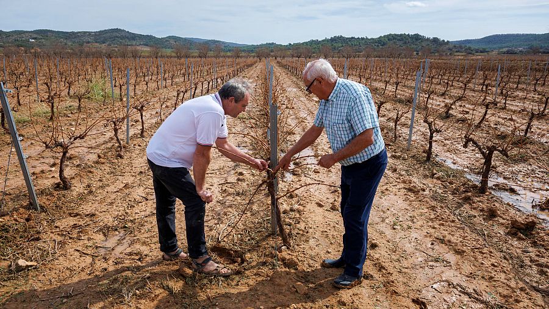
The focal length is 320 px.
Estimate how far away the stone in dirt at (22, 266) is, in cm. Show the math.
Edge pixels: (11, 270), (36, 262)
Physical span ~ 21.0 cm
Span in the image = sqrt((36 - 11)**2 + (270 - 262)**2) = 26 px
Depth = focal length * physical span / span in the image = 320 * 21.0 / 26 = 258.5 cm
